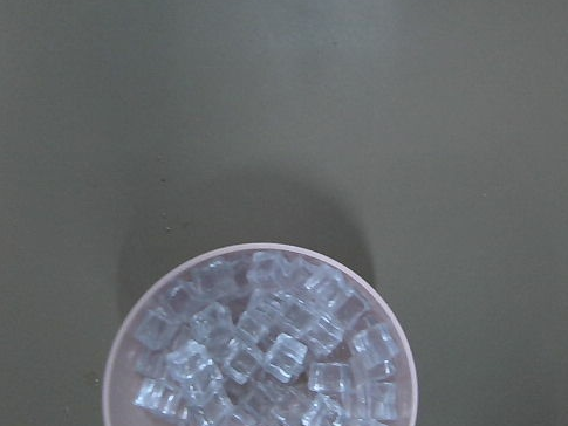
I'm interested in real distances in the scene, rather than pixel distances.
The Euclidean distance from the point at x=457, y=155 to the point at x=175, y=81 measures 23.2 cm.
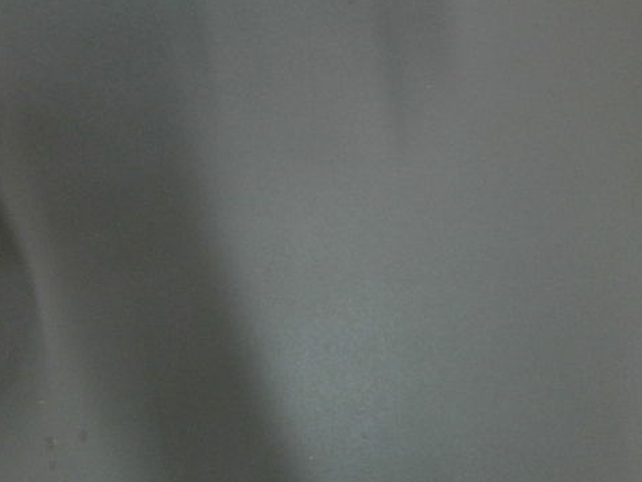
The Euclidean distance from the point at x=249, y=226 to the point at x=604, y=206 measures 20.4 cm.
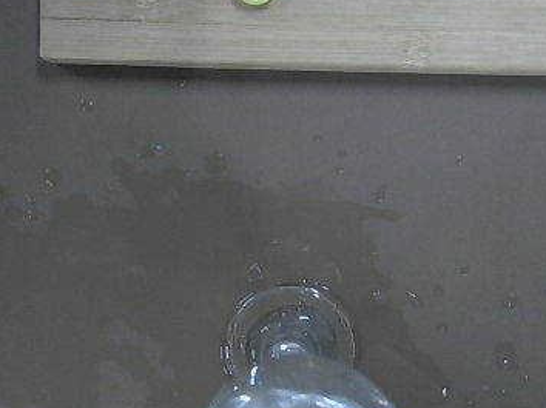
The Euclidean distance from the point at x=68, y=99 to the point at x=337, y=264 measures 16.4 cm.
